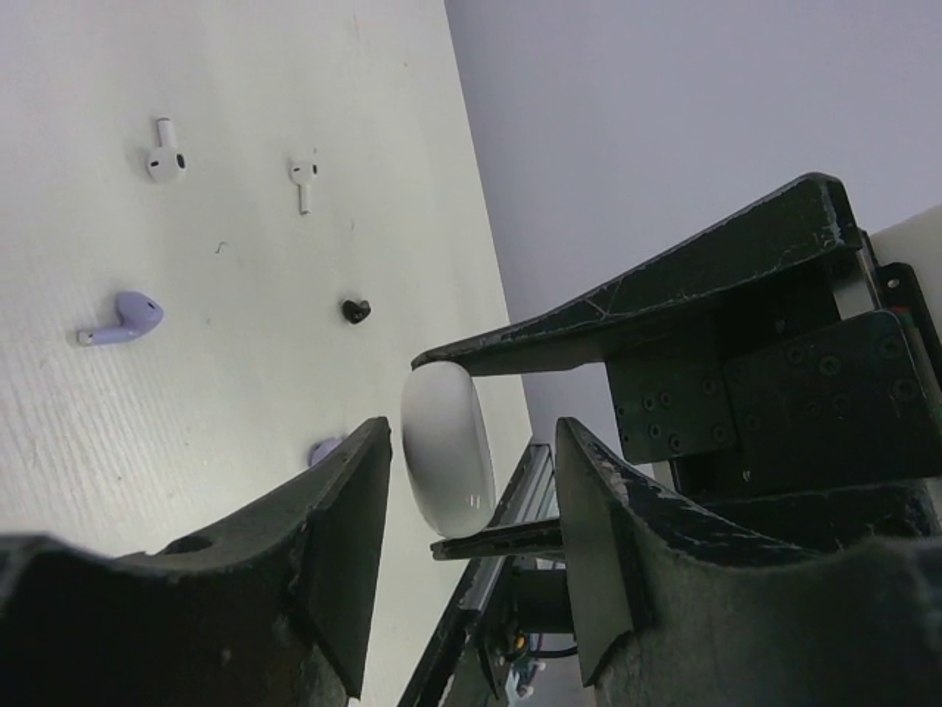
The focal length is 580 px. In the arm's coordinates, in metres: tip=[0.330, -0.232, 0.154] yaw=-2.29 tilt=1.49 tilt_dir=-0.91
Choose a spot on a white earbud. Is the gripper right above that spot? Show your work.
White earbud: at (165, 161)
Where the gripper would land: (470, 426)
Gap right in the image ≈ -0.015 m
Gap up in the image ≈ 0.134 m
Image right, in the arm's axes = (cos(yaw), sin(yaw)) = (cos(-2.29), sin(-2.29)) = (-0.659, -0.752)
Image up, in the arm's axes = (-sin(yaw), cos(yaw)) = (0.752, -0.659)
Move = gap right × image right + gap up × image up = -0.015 × (-0.659, -0.752) + 0.134 × (0.752, -0.659) = (0.111, -0.077) m
Target = tip + move = (0.330, -0.232) + (0.111, -0.077) = (0.441, -0.309) m
Length of the move = √(0.111² + (-0.077)²) = 0.135 m
Lined up (within 0.02 m)? 0.135 ≥ 0.02, so no
